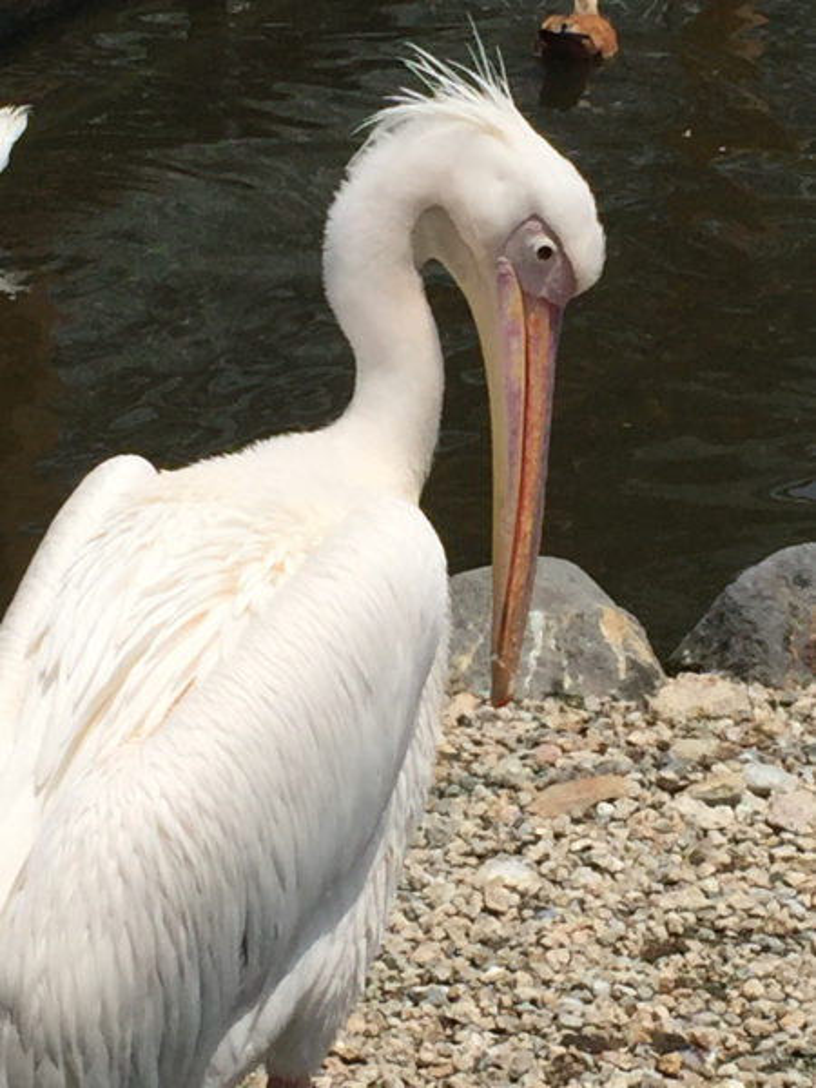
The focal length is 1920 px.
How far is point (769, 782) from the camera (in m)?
4.566
